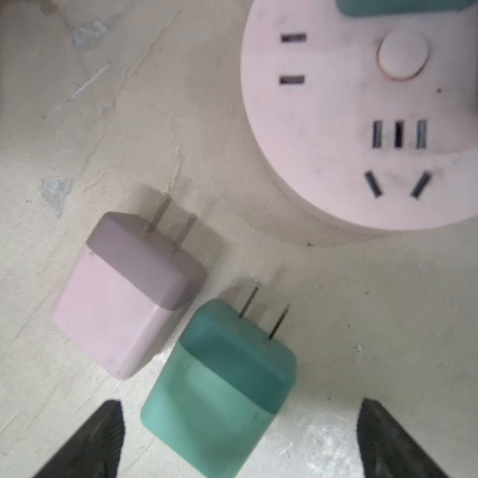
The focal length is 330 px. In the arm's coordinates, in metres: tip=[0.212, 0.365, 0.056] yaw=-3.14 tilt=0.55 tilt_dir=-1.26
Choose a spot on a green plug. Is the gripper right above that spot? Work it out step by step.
Green plug: at (218, 388)
Spot straight below the gripper: (245, 402)
Offset right in the image ≈ -0.009 m
Offset up in the image ≈ 0.004 m
Image right, in the arm's axes = (cos(yaw), sin(yaw)) = (cos(-3.14), sin(-3.14)) = (-1.000, -0.002)
Image up, in the arm's axes = (-sin(yaw), cos(yaw)) = (0.002, -1.000)
Move = offset right · image right + offset up · image up = -0.009 · (-1.000, -0.002) + 0.004 · (0.002, -1.000) = (0.009, -0.004) m
Target = tip + move = (0.212, 0.365) + (0.009, -0.004) = (0.221, 0.361) m
Length of the move = √(0.009² + (-0.004)²) = 0.010 m
Lined up (within 0.02 m)? 0.010 < 0.02, so yes
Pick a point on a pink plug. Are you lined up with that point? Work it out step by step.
Pink plug: at (127, 293)
Spot straight below the gripper: (245, 402)
Offset right in the image ≈ -0.042 m
Offset up in the image ≈ 0.033 m
Image right, in the arm's axes = (cos(yaw), sin(yaw)) = (cos(-3.14), sin(-3.14)) = (-1.000, -0.002)
Image up, in the arm's axes = (-sin(yaw), cos(yaw)) = (0.002, -1.000)
Move = offset right · image right + offset up · image up = -0.042 · (-1.000, -0.002) + 0.033 · (0.002, -1.000) = (0.042, -0.033) m
Target = tip + move = (0.212, 0.365) + (0.042, -0.033) = (0.254, 0.332) m
Length of the move = √(0.042² + (-0.033)²) = 0.053 m
Lined up (within 0.02 m)? 0.053 ≥ 0.02, so no
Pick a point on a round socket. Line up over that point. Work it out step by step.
Round socket: at (387, 190)
Spot straight below the gripper: (245, 402)
Offset right in the image ≈ 0.044 m
Offset up in the image ≈ 0.064 m
Image right, in the arm's axes = (cos(yaw), sin(yaw)) = (cos(-3.14), sin(-3.14)) = (-1.000, -0.002)
Image up, in the arm's axes = (-sin(yaw), cos(yaw)) = (0.002, -1.000)
Move = offset right · image right + offset up · image up = 0.044 · (-1.000, -0.002) + 0.064 · (0.002, -1.000) = (-0.044, -0.064) m
Target = tip + move = (0.212, 0.365) + (-0.044, -0.064) = (0.168, 0.301) m
Length of the move = √((-0.044)² + (-0.064)²) = 0.078 m
Already lined up (within 0.02 m)? 0.078 ≥ 0.02, so no
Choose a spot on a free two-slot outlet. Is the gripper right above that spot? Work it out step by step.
Free two-slot outlet: at (294, 58)
Spot straight below the gripper: (245, 402)
Offset right in the image ≈ 0.017 m
Offset up in the image ≈ 0.104 m
Image right, in the arm's axes = (cos(yaw), sin(yaw)) = (cos(-3.14), sin(-3.14)) = (-1.000, -0.002)
Image up, in the arm's axes = (-sin(yaw), cos(yaw)) = (0.002, -1.000)
Move = offset right · image right + offset up · image up = 0.017 · (-1.000, -0.002) + 0.104 · (0.002, -1.000) = (-0.017, -0.104) m
Target = tip + move = (0.212, 0.365) + (-0.017, -0.104) = (0.195, 0.261) m
Length of the move = √((-0.017)² + (-0.104)²) = 0.105 m
Lined up (within 0.02 m)? 0.105 ≥ 0.02, so no
